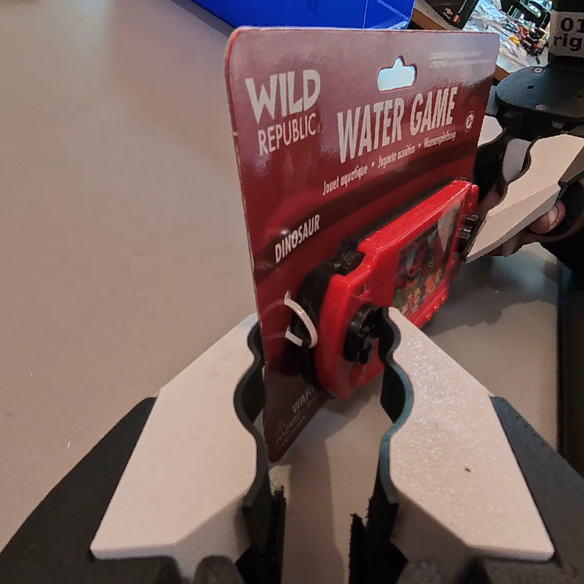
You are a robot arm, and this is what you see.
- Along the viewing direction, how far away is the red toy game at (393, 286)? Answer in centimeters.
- 15.8 centimeters
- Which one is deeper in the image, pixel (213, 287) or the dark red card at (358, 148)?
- pixel (213, 287)
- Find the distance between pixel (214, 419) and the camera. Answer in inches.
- 3.3 inches
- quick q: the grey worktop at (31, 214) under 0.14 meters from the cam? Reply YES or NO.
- NO
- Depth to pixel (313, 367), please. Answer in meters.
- 0.140 meters
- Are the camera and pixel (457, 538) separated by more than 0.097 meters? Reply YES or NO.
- NO
